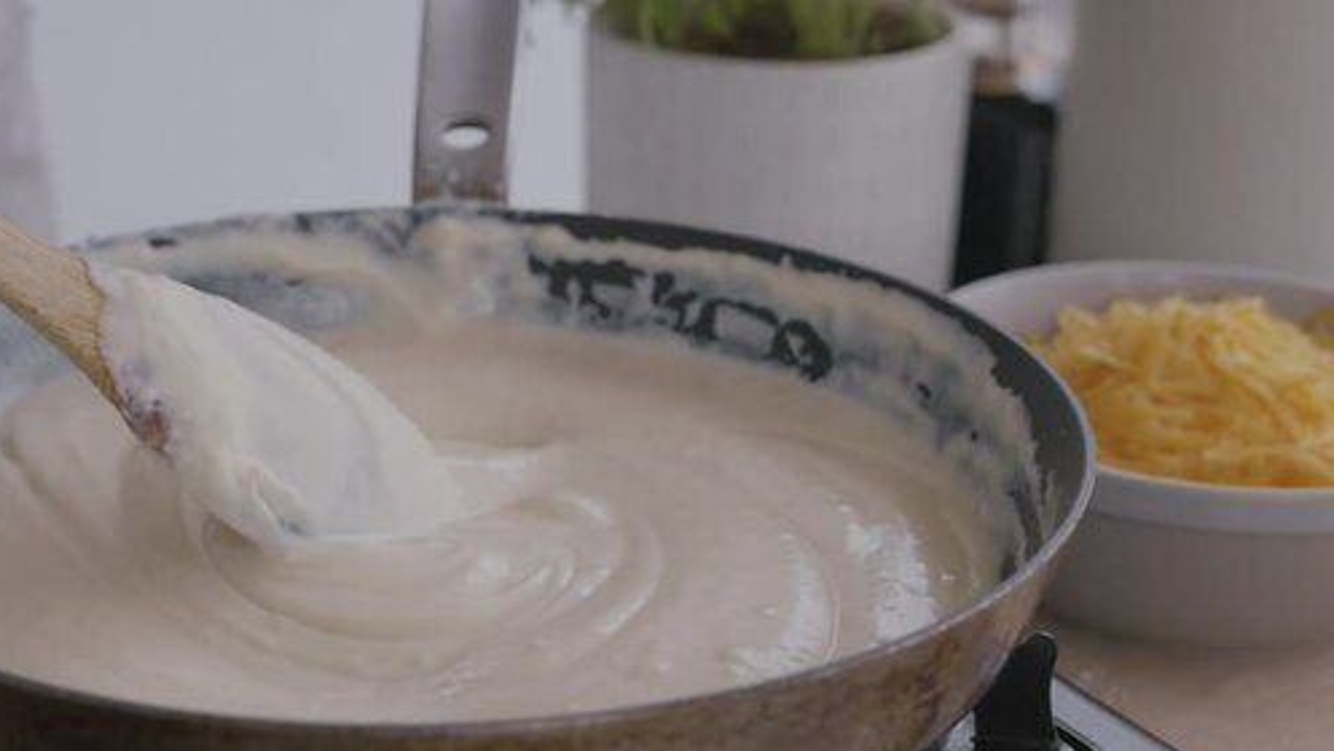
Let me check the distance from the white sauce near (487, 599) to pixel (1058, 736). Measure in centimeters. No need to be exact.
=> 13 cm.
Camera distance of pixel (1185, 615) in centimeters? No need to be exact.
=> 78 cm.
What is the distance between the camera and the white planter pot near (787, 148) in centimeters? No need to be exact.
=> 97 cm.
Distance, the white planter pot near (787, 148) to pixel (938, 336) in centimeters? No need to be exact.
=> 22 cm.
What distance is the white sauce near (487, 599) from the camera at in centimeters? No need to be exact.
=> 69 cm.
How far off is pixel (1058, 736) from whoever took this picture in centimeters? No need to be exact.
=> 69 cm.
